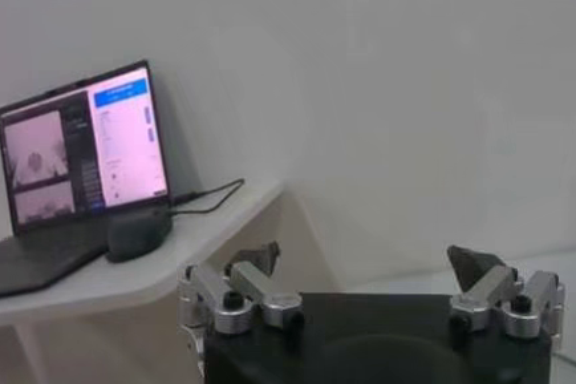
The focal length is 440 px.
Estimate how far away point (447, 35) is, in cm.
62.3
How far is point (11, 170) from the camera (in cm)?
82.0
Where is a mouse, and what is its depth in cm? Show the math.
Position in the image: (136, 235)
Endpoints: (108, 246), (171, 226)
Apparent span = sqrt((171 - 108)^2 + (246 - 226)^2) = 66 px
True span ≈ 7.8 cm
Distance = focal length * true span / apparent span = 440 * 7.8 / 66 = 52.0 cm
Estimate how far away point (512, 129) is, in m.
0.62
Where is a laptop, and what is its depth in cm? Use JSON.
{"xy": [78, 136], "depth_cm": 76.9}
